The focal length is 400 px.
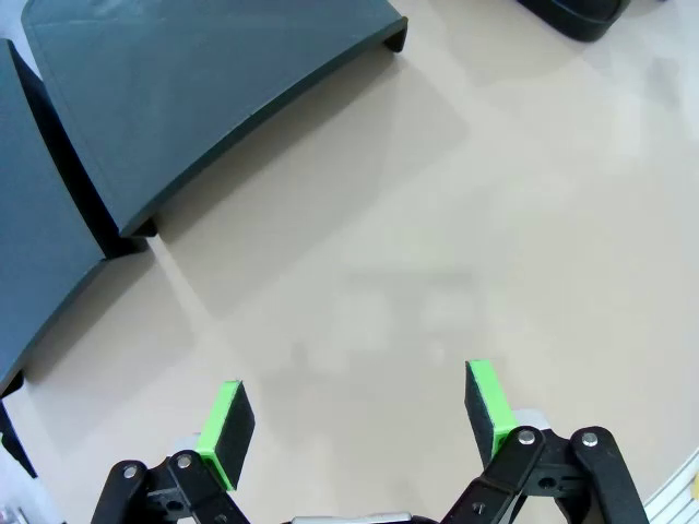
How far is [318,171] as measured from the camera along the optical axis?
26.2 cm

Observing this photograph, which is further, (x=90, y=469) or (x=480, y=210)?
(x=90, y=469)

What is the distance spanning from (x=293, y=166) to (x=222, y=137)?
67 mm

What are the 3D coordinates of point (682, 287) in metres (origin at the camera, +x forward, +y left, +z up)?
(0.213, -0.239, -0.014)

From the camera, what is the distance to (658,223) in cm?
22.1

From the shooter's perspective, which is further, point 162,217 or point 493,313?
point 162,217

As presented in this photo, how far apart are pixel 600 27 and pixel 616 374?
253mm

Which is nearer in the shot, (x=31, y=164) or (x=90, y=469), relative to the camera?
(x=31, y=164)

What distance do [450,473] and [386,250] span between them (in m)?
0.152

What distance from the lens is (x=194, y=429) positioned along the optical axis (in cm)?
25.8

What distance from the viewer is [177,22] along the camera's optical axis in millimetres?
199

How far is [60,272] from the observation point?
21.2cm

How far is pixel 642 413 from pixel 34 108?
48.6cm

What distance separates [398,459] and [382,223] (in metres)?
0.153

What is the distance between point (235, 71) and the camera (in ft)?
0.665

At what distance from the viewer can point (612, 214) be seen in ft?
0.747

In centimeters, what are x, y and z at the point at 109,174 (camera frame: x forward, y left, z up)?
(20.8, 14.6, 5.8)

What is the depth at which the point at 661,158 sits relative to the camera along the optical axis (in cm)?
22.4

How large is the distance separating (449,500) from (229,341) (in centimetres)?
18.4

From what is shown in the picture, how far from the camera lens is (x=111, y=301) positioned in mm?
279

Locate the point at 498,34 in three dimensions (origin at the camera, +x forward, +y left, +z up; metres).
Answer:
(0.252, -0.114, 0.178)
